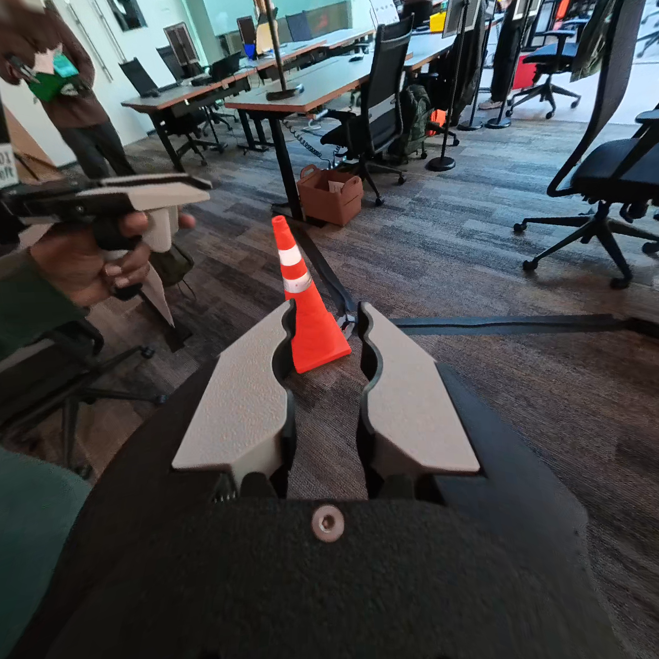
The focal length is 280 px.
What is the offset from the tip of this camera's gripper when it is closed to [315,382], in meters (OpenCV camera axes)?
(-0.067, 0.269, 1.176)

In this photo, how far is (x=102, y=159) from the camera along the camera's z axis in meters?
2.710

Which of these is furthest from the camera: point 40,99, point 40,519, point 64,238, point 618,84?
point 40,99

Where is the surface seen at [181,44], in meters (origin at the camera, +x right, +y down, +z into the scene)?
(-1.664, -3.200, 3.100)

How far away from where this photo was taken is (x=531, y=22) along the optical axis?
2.578 metres

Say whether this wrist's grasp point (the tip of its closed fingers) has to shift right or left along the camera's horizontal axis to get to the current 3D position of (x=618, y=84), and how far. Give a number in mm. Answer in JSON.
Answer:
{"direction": "right", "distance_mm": 1195}

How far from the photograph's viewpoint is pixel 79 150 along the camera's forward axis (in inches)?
100.83

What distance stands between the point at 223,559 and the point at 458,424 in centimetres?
5.9

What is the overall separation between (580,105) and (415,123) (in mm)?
2128

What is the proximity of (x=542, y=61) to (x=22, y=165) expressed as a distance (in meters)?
6.608

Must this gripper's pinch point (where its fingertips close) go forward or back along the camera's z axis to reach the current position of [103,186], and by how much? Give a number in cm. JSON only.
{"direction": "forward", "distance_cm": 11.5}

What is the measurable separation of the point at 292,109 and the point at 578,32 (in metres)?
3.152

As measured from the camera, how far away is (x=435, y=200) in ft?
7.177

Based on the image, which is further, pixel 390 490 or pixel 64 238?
pixel 64 238

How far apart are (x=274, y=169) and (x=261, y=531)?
361.4 centimetres

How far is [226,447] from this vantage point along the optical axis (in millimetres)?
66

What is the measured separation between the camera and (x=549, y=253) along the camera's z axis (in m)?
1.492

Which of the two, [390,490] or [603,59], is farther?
[603,59]

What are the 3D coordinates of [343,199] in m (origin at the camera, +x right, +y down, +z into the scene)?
(0.099, -0.926, 1.966)

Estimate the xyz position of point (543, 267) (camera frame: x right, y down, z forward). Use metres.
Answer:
(1.216, -0.352, 1.571)

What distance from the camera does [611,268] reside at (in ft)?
4.906

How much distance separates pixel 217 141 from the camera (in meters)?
3.765

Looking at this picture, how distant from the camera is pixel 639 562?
31.48 inches

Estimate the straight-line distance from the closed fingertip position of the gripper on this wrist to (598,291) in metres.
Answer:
1.867

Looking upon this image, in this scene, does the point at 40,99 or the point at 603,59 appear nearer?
the point at 603,59

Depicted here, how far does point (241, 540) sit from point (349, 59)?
9.903 ft

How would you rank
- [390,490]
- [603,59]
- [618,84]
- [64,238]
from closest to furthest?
[390,490], [64,238], [603,59], [618,84]
